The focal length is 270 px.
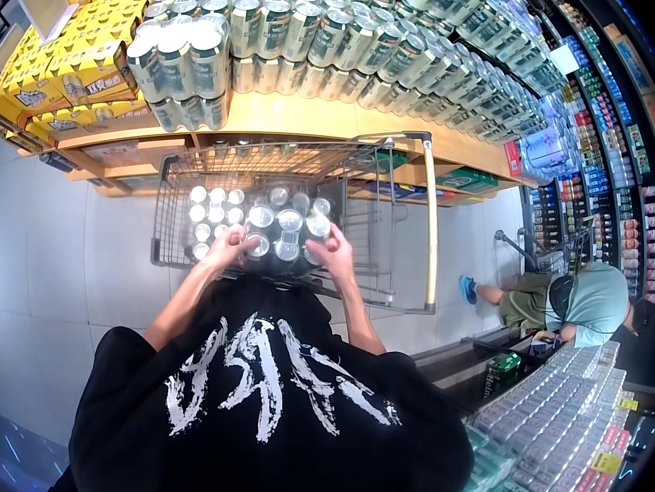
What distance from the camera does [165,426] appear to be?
0.16 m

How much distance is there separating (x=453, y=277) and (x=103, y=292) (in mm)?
2362

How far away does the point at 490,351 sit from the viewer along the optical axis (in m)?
1.51

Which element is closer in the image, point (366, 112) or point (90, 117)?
point (90, 117)

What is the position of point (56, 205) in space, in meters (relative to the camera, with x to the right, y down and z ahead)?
(-1.838, -0.293, 1.086)

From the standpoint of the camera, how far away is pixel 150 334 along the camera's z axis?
0.35 metres

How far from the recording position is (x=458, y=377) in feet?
4.18

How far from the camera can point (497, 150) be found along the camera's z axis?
100.4cm

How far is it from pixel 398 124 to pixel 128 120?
2.794 feet

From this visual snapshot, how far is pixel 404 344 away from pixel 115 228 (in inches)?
73.62

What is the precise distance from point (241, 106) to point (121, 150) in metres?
0.48

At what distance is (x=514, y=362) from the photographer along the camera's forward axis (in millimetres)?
1221

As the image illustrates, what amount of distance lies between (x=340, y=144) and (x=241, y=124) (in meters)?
0.30

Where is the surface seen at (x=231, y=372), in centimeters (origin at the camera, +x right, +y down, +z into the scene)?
(-11.0, 15.1, 27.4)

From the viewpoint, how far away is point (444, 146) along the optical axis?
0.90 meters

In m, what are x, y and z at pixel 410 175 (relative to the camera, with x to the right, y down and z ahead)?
(0.410, -0.337, 1.225)

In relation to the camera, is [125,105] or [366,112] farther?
[366,112]

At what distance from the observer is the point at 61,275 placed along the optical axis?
3.556 ft

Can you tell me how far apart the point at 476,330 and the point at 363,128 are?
1862 mm

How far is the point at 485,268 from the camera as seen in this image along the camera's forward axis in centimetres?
184.3
